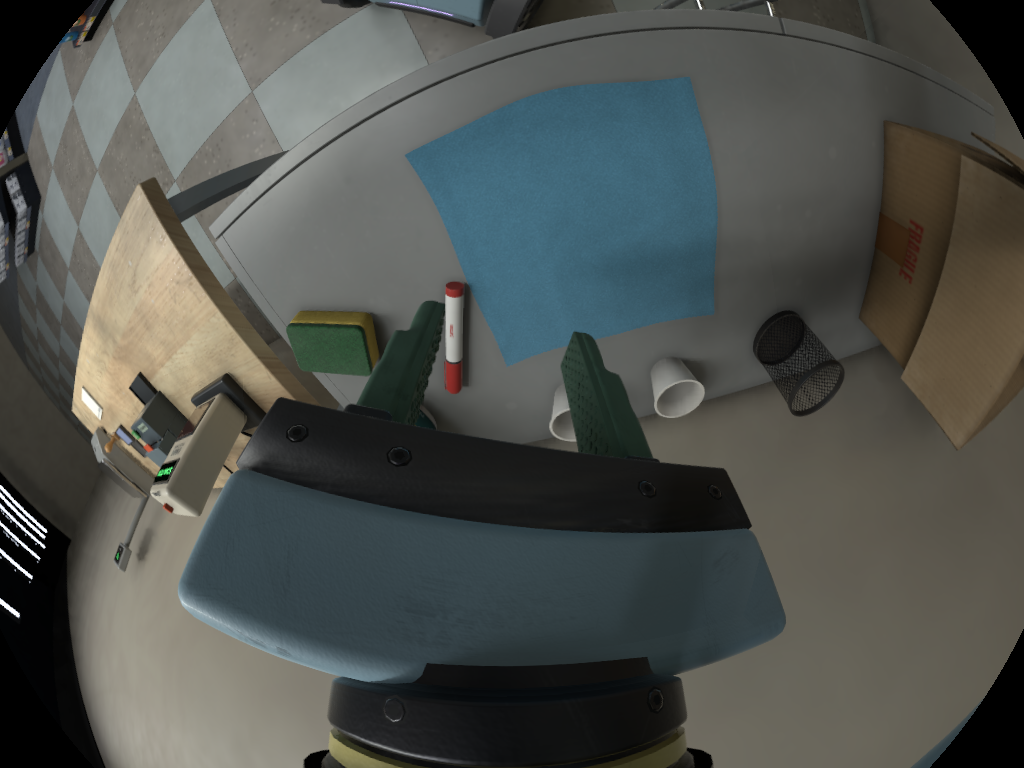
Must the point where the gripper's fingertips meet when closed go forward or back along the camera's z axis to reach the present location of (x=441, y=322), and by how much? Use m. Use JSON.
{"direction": "back", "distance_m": 0.020}

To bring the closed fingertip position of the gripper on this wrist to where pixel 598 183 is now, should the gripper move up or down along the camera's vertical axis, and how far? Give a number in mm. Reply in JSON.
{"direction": "up", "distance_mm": 141}

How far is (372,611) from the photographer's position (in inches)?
1.40

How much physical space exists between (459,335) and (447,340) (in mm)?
14

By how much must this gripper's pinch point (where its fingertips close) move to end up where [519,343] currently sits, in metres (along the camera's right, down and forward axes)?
(0.010, -0.021, 0.206)

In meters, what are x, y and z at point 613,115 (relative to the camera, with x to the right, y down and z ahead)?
(0.078, -0.205, 0.197)

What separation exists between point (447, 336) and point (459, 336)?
0.012 metres

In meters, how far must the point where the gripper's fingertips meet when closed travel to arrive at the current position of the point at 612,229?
0.185

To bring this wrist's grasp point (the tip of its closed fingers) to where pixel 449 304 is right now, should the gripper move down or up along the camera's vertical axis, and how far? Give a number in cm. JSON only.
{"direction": "up", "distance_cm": 5.2}

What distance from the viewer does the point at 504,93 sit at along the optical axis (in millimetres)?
190

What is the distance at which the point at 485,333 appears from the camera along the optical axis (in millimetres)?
350

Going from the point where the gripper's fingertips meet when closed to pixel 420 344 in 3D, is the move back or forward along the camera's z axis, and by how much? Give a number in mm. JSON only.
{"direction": "back", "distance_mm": 40}

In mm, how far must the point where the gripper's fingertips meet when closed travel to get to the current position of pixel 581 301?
192

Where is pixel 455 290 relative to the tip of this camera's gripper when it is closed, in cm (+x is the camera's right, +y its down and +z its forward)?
(-4.8, -6.2, 14.5)

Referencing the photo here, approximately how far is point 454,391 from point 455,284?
5.09 inches

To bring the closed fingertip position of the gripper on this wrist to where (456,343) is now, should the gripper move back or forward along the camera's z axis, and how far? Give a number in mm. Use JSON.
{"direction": "forward", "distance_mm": 187}

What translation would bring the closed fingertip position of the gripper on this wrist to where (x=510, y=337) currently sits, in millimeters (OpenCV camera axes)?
(1, -26, 200)

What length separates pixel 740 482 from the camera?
1.067 feet

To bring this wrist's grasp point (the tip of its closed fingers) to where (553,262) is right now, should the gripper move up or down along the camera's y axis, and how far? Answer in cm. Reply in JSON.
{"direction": "up", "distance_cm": 8.7}

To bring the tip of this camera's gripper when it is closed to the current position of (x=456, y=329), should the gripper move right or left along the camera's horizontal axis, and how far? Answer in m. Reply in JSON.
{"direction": "left", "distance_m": 0.051}
